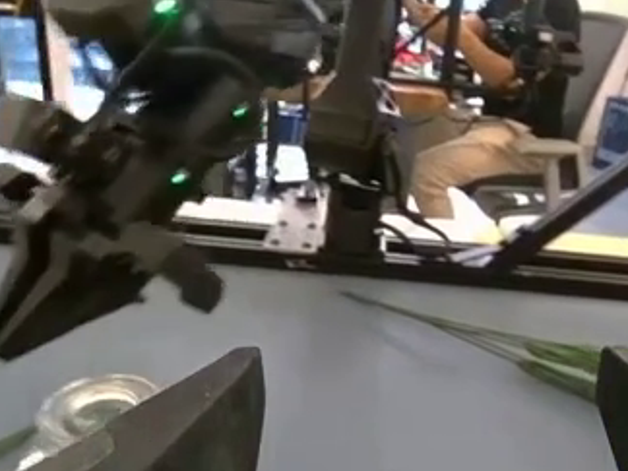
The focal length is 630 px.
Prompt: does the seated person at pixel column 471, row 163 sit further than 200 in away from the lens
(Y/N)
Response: N

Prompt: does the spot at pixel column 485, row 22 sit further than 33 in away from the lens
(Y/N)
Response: Y

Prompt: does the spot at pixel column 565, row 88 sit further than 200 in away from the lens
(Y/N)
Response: N

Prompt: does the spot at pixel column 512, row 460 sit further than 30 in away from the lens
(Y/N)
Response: N

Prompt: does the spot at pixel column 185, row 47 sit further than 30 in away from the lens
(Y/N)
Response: N

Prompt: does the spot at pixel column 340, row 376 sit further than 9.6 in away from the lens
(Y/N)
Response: Y

